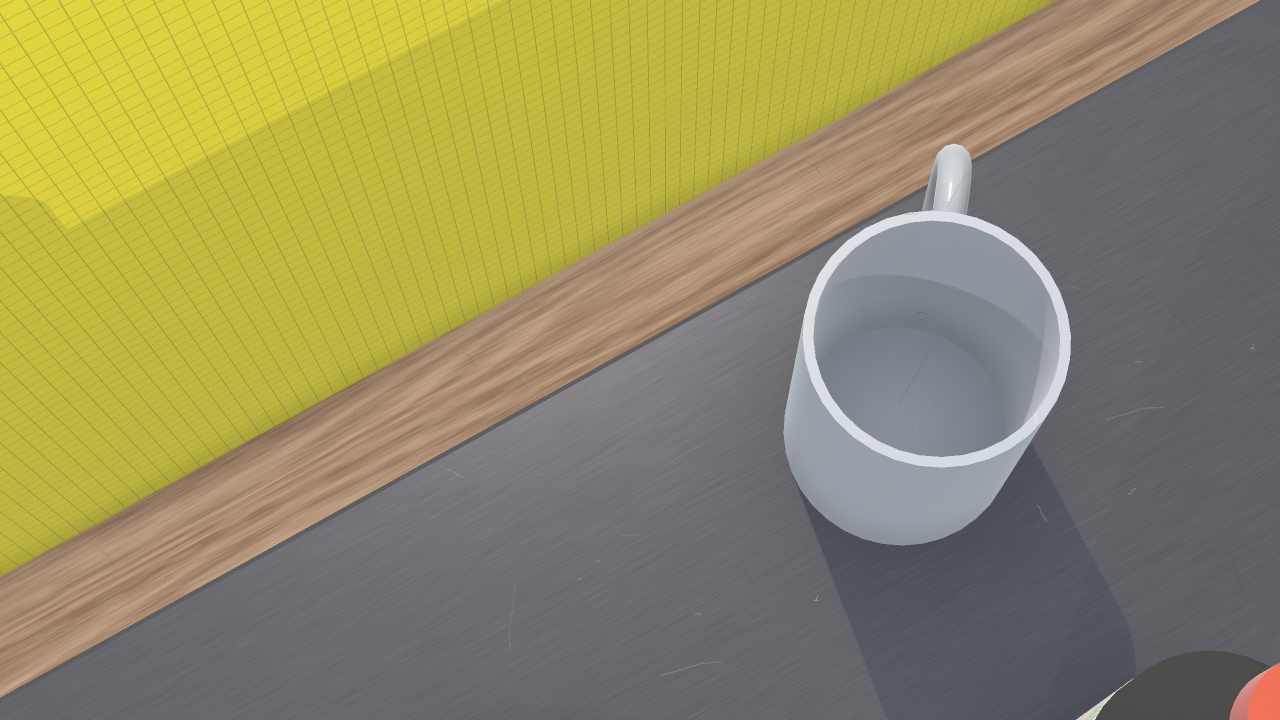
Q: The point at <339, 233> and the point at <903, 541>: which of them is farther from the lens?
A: the point at <339, 233>
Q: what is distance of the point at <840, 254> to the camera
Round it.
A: 25 inches
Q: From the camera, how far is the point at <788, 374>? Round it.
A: 29 inches
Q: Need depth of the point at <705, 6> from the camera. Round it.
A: 51 inches
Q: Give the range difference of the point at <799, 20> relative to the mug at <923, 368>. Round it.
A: 25 inches
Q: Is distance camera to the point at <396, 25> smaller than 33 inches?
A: nope
